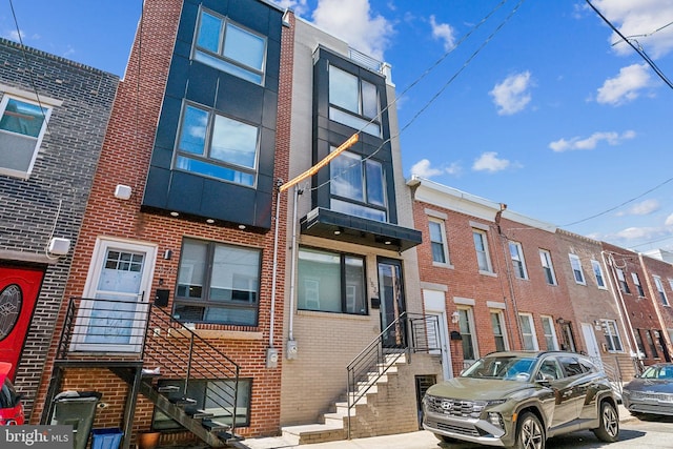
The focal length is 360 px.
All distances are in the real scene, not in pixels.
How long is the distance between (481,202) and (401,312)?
21.5ft

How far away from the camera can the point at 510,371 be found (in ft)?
23.6

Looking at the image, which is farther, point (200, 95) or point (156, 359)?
point (200, 95)

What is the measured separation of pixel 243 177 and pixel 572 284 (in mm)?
16628

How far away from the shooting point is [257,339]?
8102 mm

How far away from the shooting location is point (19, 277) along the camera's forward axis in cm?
638

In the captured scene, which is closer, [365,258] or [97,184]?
[97,184]

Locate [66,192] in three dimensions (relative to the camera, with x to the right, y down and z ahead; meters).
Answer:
(-5.31, -0.62, 7.07)

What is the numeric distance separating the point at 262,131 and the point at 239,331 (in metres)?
5.15

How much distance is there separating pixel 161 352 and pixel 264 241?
3.32 m

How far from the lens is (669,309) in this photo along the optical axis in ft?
72.3

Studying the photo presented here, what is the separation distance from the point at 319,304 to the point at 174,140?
540cm

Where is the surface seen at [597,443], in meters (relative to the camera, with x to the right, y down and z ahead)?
(5.46, 4.57, 7.50)

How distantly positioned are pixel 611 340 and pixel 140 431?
2066cm

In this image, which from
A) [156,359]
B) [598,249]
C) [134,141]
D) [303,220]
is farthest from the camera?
[598,249]

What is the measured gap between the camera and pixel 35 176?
6926 millimetres

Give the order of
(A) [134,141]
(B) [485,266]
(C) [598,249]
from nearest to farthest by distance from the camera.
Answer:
1. (A) [134,141]
2. (B) [485,266]
3. (C) [598,249]

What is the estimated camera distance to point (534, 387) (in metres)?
6.54

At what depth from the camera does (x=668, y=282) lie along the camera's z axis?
23391 millimetres

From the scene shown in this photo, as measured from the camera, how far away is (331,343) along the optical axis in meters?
9.20

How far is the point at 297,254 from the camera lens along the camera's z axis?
952 cm

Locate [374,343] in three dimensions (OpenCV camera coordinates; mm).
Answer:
(1037, 3211, 9703)
